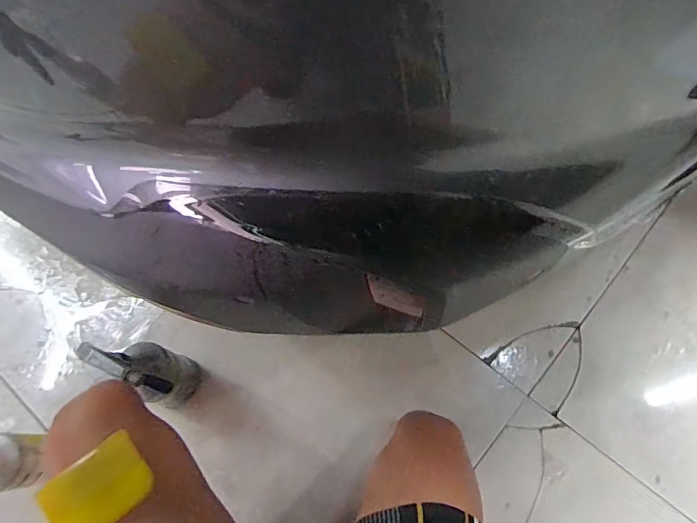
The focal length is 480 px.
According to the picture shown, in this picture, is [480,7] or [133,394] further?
[133,394]

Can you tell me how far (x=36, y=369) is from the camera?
90.7 centimetres

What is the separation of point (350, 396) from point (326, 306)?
41.5 centimetres

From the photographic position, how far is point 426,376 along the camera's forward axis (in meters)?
0.844

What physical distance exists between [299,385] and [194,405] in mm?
191

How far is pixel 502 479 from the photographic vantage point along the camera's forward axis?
0.790 metres

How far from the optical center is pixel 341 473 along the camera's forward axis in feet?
2.641

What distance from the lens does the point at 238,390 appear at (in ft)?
2.780

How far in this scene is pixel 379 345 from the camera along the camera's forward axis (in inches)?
33.79

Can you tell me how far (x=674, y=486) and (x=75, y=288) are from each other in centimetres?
113.8

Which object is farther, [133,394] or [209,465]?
[209,465]

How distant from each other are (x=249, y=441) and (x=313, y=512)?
0.158 meters

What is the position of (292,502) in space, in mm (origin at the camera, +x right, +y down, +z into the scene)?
(-94, 402, 784)

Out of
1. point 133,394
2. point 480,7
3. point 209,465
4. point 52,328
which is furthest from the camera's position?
point 52,328

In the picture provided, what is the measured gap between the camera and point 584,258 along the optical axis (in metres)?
0.926

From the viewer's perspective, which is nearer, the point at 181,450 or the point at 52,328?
the point at 181,450

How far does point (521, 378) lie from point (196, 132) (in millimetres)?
677

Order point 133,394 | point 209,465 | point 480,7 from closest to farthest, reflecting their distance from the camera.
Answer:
1. point 480,7
2. point 133,394
3. point 209,465

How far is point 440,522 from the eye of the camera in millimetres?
584

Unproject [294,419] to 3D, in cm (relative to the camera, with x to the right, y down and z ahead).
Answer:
(-9.6, 27.7, 83.0)

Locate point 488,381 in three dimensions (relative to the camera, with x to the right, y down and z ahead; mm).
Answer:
(245, 212, 852)

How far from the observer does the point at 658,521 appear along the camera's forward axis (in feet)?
2.481

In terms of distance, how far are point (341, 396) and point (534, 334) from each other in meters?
0.364
